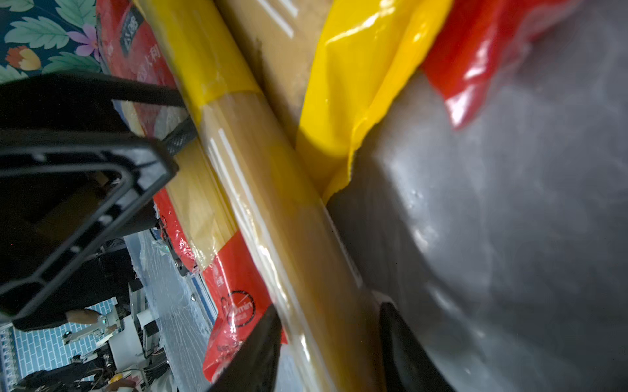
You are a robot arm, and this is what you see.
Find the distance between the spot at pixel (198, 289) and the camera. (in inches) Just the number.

11.1

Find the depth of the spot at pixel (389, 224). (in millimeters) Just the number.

96

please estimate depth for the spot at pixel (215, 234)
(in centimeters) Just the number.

14.5

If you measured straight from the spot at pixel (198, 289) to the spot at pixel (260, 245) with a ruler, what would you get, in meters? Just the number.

0.262

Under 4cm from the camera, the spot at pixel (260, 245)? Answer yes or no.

no

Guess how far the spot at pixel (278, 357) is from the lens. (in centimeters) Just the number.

9.0

